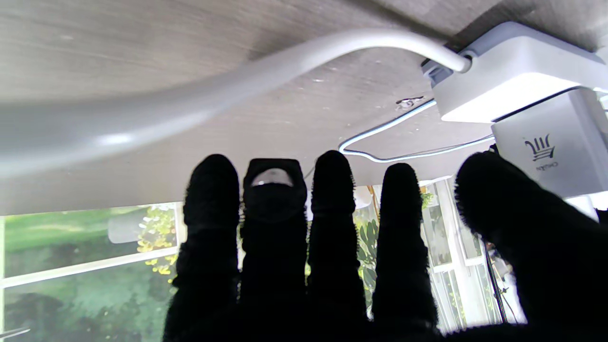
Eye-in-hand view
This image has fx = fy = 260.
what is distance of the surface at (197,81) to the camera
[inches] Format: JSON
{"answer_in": 4.7}

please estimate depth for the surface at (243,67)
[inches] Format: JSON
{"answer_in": 4.5}

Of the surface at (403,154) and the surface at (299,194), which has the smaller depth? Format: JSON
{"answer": "surface at (299,194)"}

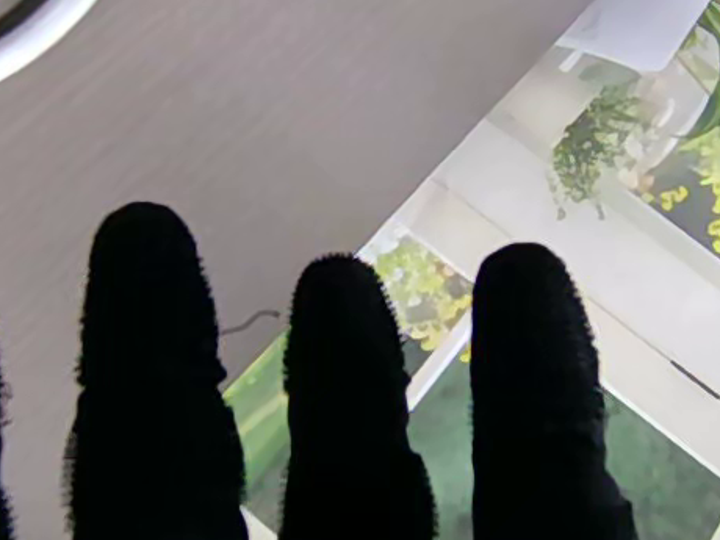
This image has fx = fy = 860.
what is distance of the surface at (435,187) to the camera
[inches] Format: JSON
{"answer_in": 24.1}

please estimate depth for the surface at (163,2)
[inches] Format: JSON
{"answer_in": 8.2}

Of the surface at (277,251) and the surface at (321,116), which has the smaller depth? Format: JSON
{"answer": "surface at (321,116)"}

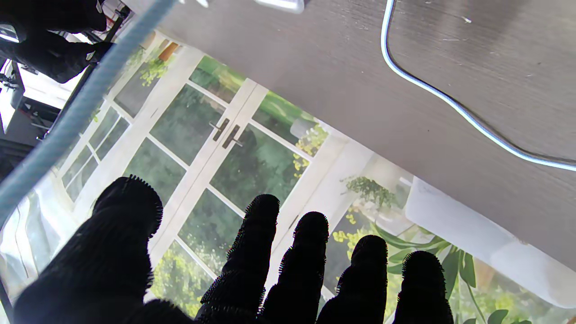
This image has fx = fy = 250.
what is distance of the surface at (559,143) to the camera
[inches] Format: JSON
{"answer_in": 6.4}

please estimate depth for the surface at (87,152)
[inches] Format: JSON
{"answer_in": 32.0}

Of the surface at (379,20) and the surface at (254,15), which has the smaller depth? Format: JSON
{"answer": "surface at (379,20)"}

